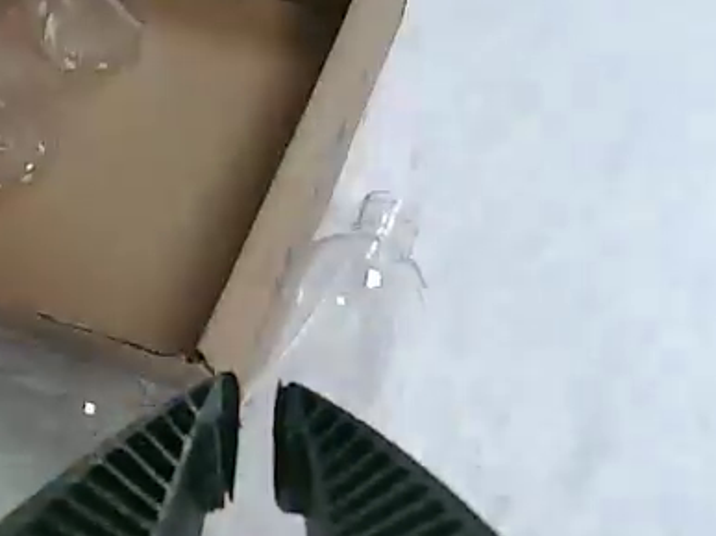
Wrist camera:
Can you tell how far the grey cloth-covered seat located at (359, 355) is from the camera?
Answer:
I don't see any grey cloth-covered seat in this image.
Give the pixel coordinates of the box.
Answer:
(311, 198)
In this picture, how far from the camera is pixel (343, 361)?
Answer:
It's about 10.1 in away.
